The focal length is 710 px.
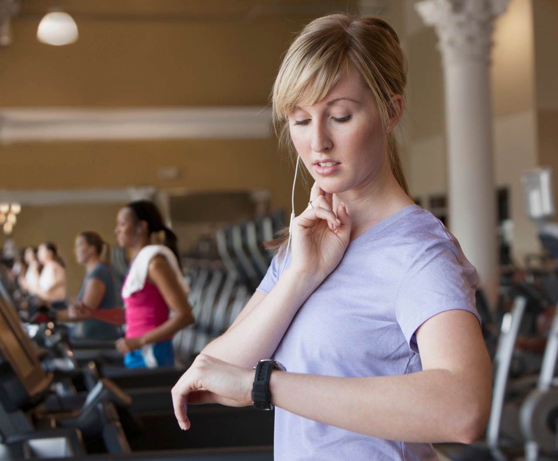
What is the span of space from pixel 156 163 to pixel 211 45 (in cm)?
202

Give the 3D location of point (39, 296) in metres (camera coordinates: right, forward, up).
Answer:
(-0.77, 2.26, -0.21)

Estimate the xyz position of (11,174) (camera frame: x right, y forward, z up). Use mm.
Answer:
(-3770, 10000, 785)

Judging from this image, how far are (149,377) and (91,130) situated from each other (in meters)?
9.11

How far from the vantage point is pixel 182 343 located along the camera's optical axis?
102 inches

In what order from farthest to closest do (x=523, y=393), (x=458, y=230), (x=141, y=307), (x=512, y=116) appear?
(x=512, y=116) > (x=458, y=230) > (x=523, y=393) > (x=141, y=307)

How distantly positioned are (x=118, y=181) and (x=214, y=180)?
5.44 ft

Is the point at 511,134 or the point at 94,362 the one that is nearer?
the point at 94,362

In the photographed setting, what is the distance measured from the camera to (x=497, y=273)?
6.30 m

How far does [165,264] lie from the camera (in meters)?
1.84

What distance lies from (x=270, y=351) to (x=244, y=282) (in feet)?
17.2

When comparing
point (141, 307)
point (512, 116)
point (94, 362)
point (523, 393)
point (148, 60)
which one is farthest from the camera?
point (148, 60)

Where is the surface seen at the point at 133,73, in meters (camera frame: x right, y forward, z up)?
(-2.19, 10.65, 2.36)

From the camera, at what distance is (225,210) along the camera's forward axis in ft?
36.2

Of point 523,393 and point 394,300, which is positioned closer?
point 394,300

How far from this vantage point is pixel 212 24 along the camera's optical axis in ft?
36.2

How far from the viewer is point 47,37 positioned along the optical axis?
689 cm

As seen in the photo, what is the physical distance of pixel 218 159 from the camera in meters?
11.2

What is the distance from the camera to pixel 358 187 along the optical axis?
906 millimetres

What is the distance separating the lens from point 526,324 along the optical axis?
4.92 meters

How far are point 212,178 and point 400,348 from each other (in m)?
10.5

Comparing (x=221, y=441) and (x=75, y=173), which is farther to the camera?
(x=75, y=173)

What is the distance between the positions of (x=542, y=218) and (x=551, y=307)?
3.92ft
